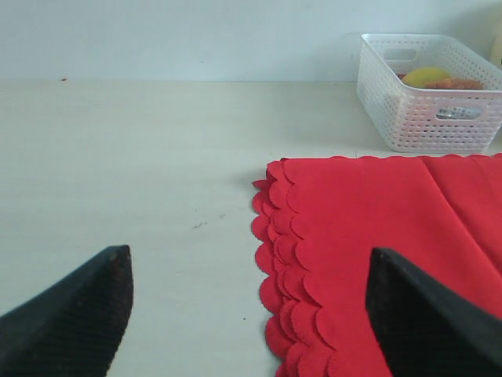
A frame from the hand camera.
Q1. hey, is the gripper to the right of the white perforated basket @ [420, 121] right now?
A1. no

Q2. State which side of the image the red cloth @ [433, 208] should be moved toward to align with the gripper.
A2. left

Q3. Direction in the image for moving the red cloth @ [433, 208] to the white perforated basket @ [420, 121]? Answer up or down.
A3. up

